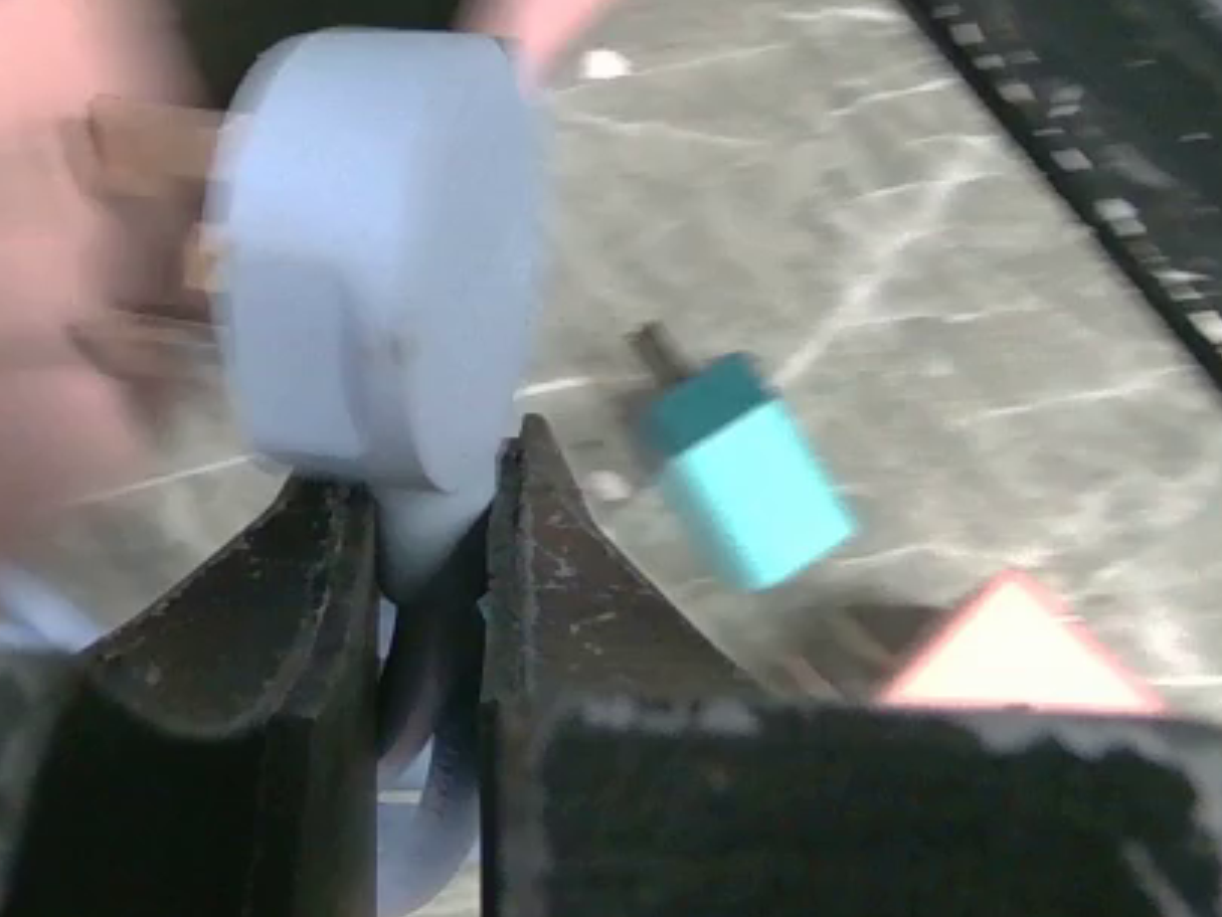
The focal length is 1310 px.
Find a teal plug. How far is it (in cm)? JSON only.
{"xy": [746, 484], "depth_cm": 26.4}
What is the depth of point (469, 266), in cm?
10.0
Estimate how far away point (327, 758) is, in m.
0.079
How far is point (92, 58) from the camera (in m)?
0.110
